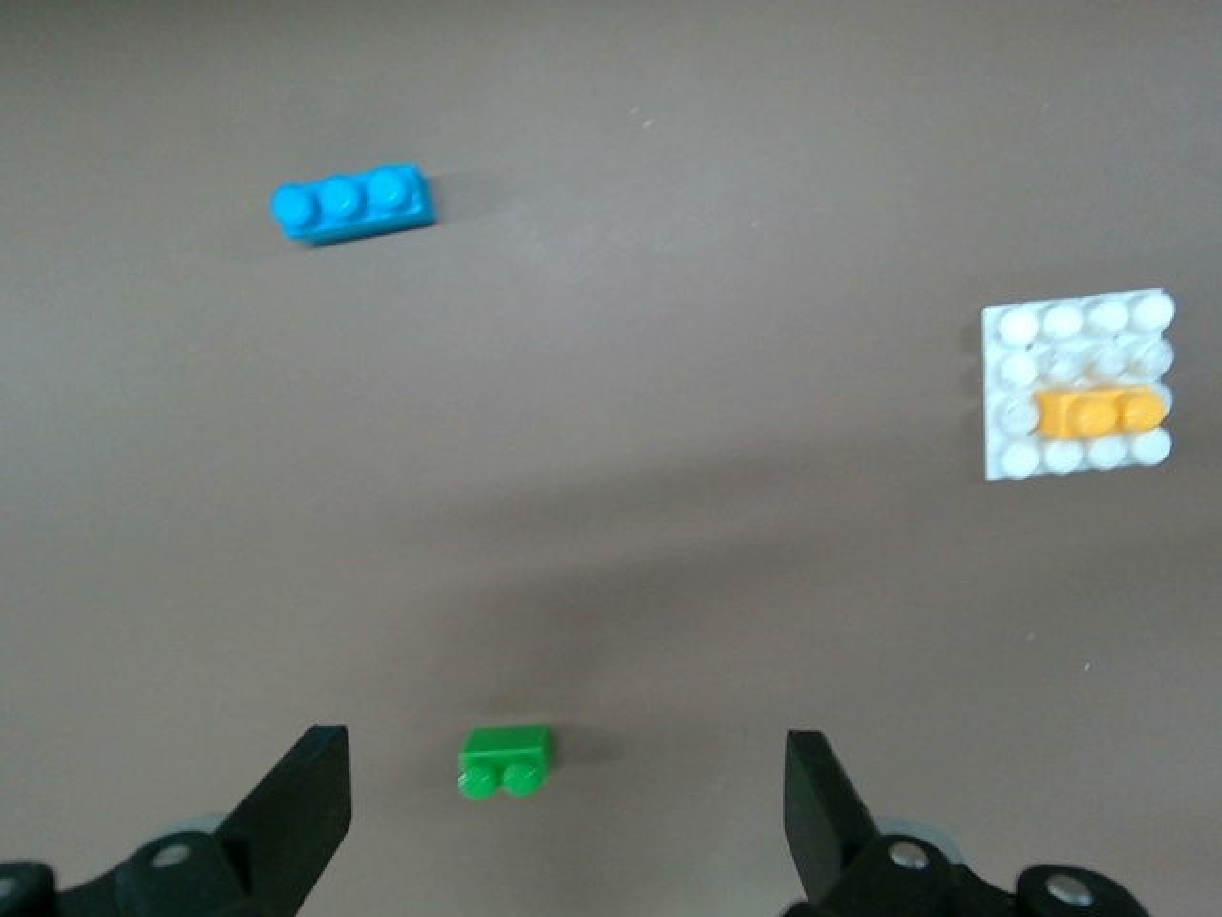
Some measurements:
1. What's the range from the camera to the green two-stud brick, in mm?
556 millimetres.
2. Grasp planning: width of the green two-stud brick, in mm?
70 millimetres.
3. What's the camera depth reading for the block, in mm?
500 millimetres.
